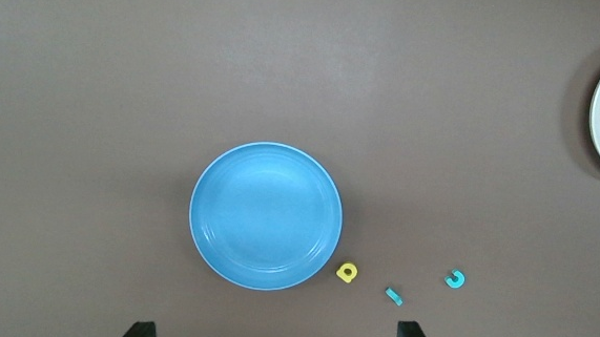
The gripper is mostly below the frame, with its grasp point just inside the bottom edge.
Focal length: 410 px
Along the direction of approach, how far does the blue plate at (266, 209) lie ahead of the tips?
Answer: About 38.3cm.
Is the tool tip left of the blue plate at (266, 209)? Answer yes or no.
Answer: No.
